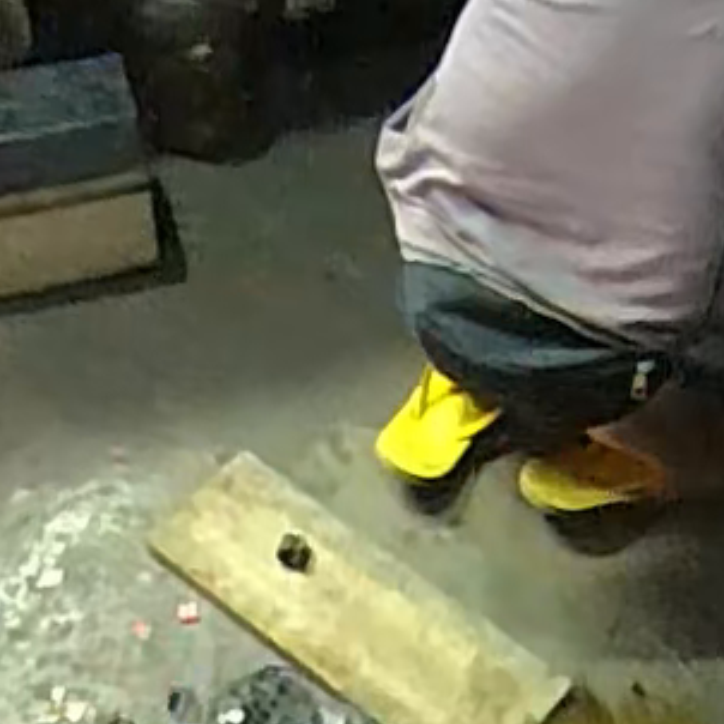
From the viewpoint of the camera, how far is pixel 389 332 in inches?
71.51

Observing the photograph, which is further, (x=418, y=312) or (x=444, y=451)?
(x=444, y=451)

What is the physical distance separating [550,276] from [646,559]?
0.391m

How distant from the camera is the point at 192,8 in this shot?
5.972 ft

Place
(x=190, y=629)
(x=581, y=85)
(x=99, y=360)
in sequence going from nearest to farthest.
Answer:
(x=581, y=85), (x=190, y=629), (x=99, y=360)

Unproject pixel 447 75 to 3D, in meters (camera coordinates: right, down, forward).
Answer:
(0.074, -0.249, 1.213)

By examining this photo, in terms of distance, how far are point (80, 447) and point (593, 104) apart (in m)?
0.709

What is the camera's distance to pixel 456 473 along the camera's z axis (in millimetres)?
1448

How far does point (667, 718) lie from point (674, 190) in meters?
0.507

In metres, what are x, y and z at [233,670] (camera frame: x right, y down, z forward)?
(-0.122, 0.294, 1.319)

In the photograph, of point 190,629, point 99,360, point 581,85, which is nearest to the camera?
point 581,85

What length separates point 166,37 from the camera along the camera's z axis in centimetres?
187.0

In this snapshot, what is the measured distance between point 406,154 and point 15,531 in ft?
1.876

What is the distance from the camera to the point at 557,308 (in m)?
1.168

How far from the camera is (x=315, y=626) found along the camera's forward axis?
1.348 meters

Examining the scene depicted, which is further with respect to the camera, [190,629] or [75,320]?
[75,320]

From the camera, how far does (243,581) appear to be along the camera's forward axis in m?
1.380

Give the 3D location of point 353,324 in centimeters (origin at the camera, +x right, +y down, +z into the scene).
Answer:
(-1.1, -4.8, 181.7)

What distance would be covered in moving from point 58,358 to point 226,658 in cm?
43.4

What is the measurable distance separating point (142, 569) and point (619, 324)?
1.816 ft

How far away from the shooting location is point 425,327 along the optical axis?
1.207 m

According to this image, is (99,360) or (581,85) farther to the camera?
(99,360)

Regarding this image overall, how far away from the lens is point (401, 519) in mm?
1434
